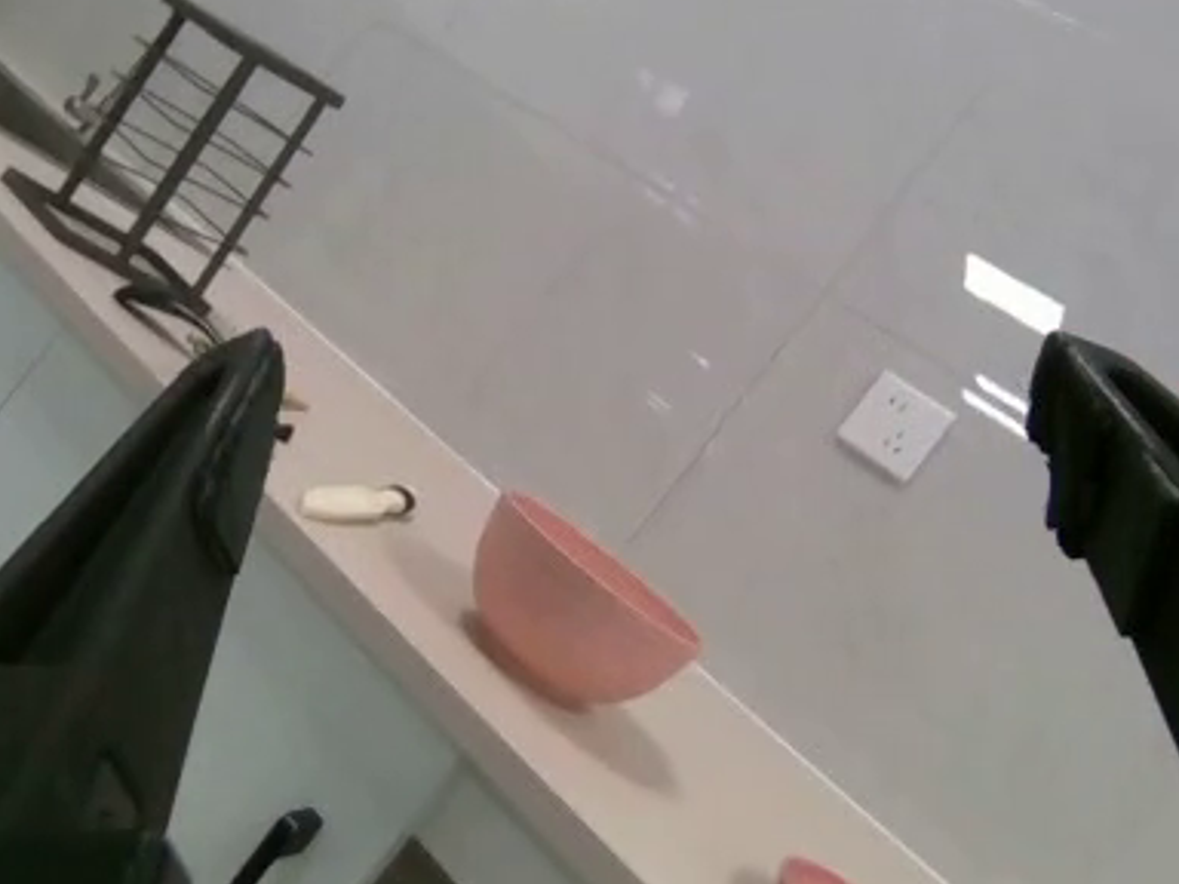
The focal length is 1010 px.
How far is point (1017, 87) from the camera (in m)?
1.020
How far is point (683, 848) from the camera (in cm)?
47.4
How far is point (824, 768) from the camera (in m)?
0.940
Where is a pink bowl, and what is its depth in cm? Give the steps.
Position in the image: (584, 606)
Opposite edges: (477, 548), (654, 686)
Size in pixels = √((654 - 477)² + (686 - 548)²) = 224 px
True size ≈ 12.1 cm
Depth = focal length · true size / size in pixels = 1010 · 12.1 / 224 = 54.6 cm
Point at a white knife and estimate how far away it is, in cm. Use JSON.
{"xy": [354, 501], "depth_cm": 56.7}
